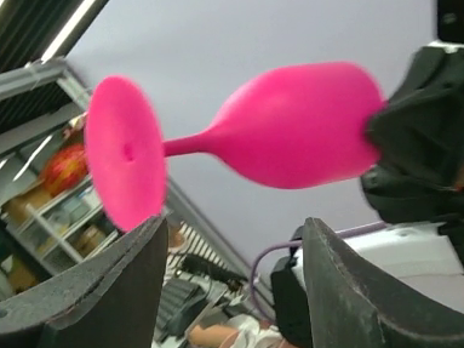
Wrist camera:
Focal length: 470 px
Right now, the disc is 3.9 inches from the gripper tips.
